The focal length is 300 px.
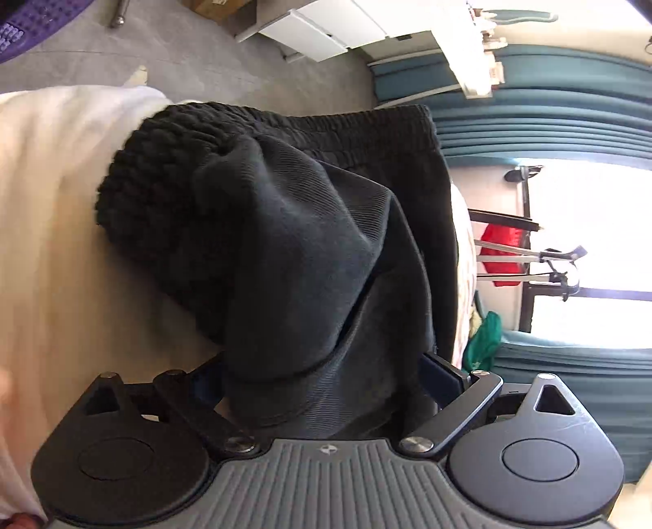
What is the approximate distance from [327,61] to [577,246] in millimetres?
1511

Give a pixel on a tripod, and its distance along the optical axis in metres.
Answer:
[525,256], 1.170 metres

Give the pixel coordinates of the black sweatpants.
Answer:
[309, 252]

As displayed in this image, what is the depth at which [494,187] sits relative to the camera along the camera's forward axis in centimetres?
161.4

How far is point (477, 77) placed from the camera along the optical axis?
3.606ft

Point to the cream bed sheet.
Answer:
[53,212]

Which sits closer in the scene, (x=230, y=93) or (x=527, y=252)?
(x=230, y=93)

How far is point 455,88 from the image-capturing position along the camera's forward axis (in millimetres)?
1350

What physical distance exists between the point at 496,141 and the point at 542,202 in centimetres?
56.3

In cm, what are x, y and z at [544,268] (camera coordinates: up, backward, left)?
(7.2, -117.7, -102.5)

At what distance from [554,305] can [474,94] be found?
143.7 cm

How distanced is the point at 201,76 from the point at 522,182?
1.779 metres

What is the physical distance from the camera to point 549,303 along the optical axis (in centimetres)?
165.2

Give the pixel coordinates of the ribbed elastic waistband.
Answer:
(350, 121)

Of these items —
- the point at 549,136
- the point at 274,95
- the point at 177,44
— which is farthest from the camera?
the point at 549,136

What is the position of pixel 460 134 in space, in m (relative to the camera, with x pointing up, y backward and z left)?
(0.894, -1.540, -0.790)

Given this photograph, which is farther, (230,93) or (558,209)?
(558,209)

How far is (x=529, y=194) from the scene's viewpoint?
1650mm

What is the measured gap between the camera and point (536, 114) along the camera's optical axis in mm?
1261

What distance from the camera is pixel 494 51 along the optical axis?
122.9 cm

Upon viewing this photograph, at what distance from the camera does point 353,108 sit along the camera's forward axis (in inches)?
58.16
